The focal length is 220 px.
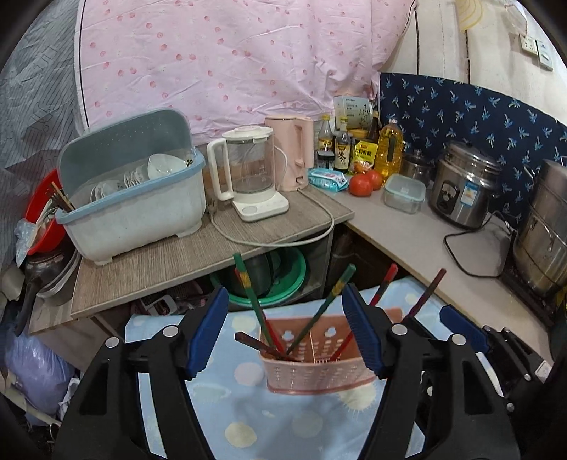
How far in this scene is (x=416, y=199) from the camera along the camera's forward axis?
60.2 cm

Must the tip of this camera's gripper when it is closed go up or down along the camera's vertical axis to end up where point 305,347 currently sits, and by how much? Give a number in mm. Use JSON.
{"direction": "down", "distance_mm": 139}

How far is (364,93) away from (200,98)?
2.714 feet

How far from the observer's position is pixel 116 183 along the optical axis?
1.642ft

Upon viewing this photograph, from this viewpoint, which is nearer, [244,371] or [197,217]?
[244,371]

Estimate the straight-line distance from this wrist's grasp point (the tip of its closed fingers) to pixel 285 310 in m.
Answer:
0.32

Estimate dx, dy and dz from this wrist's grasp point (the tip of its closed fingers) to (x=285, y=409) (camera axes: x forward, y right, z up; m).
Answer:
(0.124, 0.003, -0.245)

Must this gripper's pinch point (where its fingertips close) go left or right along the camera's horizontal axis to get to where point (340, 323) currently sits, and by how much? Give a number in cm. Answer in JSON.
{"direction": "right", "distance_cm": 7.5}

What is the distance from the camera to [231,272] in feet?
2.31

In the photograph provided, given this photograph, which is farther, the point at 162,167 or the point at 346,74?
the point at 346,74

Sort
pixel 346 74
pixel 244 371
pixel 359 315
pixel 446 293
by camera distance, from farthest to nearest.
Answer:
1. pixel 346 74
2. pixel 446 293
3. pixel 244 371
4. pixel 359 315

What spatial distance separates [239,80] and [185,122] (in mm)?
282

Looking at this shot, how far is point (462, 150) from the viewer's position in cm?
47.7

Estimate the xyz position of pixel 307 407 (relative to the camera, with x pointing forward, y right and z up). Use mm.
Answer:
(255, 37, -278)

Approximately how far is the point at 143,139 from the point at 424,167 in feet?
3.40

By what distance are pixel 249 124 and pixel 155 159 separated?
0.36m

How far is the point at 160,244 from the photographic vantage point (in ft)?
1.63

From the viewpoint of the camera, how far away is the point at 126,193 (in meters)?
0.35

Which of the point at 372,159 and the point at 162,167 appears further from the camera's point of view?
the point at 372,159

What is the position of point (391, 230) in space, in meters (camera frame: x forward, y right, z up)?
(0.577, 0.309, -0.003)

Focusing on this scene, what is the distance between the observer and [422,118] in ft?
2.56

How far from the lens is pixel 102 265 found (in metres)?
0.42

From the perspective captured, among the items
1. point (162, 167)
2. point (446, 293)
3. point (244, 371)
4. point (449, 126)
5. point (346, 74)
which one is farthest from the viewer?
point (346, 74)

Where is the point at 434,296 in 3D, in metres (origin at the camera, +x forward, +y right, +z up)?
(0.419, 0.365, -0.162)

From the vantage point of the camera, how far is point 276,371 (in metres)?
0.22

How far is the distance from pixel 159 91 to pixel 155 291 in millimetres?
566

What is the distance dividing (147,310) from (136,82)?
74.5 centimetres
